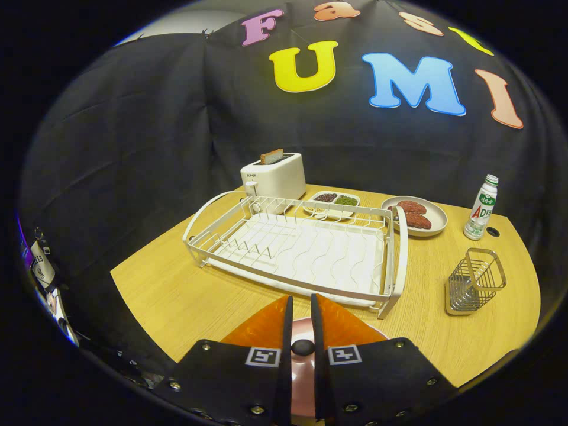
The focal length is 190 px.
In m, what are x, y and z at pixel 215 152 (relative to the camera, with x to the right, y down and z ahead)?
(-0.373, -0.371, 0.959)

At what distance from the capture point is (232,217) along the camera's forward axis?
0.59m

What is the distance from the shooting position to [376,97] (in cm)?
50.1

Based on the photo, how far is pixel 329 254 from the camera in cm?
38.6

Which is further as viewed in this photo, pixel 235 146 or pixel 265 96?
pixel 235 146

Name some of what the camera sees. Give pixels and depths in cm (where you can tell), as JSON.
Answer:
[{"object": "white toaster", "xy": [273, 176], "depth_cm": 51.7}, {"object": "wire basket", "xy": [474, 281]}, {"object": "spoon", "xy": [302, 347]}, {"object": "white dish rack", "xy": [297, 248], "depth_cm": 41.9}, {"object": "pink plate", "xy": [303, 384]}, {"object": "small bottle", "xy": [481, 208]}]

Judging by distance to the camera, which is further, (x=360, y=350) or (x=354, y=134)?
(x=354, y=134)

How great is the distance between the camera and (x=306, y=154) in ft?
2.48

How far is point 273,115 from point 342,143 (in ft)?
1.07

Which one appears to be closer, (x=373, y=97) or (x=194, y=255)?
(x=194, y=255)

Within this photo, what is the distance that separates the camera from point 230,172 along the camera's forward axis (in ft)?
3.24

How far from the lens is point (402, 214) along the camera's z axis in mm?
279

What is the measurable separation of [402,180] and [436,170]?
146mm

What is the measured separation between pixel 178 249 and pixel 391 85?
90.7cm

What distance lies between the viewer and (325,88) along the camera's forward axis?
1.873 ft

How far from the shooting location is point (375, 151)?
0.61 m

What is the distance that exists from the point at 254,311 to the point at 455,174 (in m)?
0.76

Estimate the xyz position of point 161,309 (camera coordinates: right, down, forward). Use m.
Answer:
(-0.253, 0.212, 0.282)
